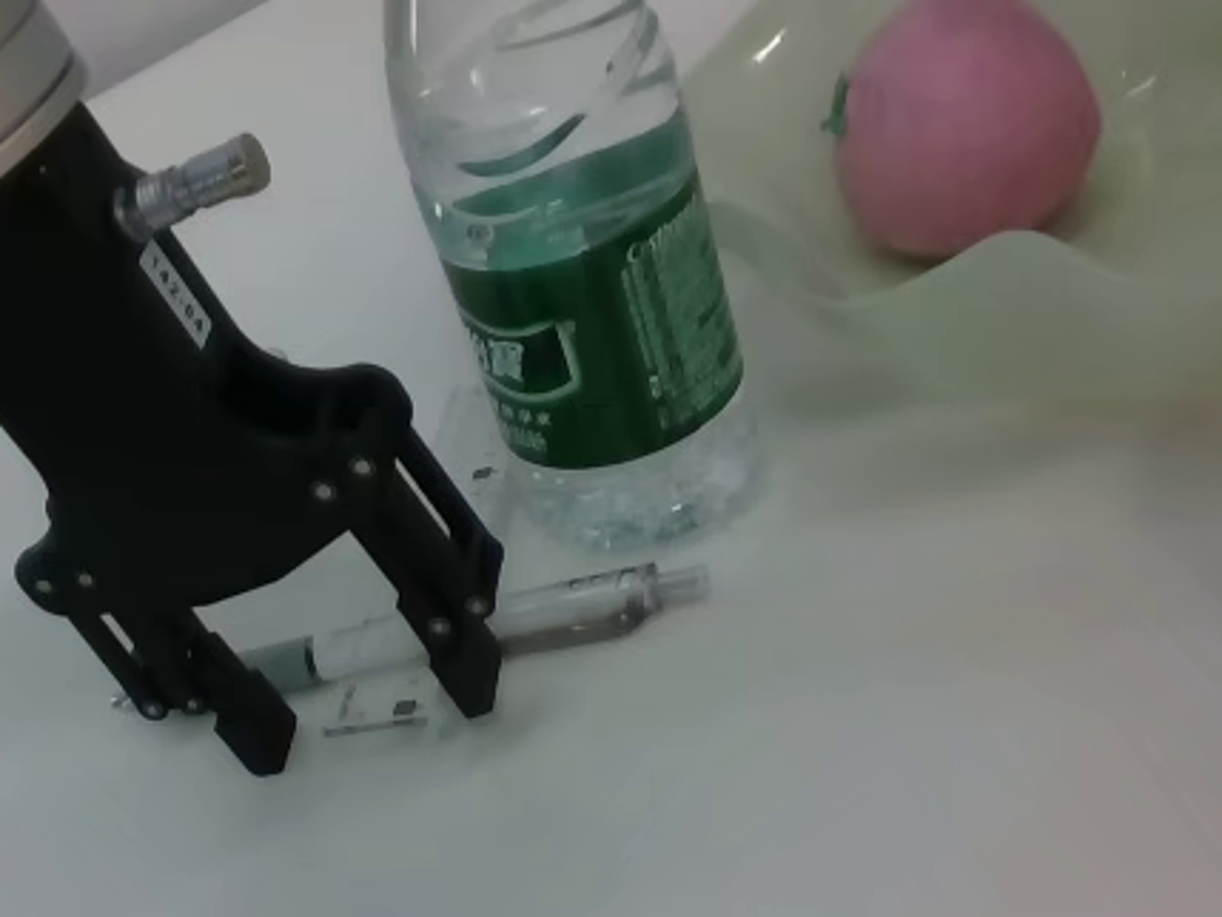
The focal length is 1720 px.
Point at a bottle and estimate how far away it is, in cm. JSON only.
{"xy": [539, 118], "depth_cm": 35.1}
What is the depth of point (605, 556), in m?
0.424
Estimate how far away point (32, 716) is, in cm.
45.6
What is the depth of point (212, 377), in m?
0.314
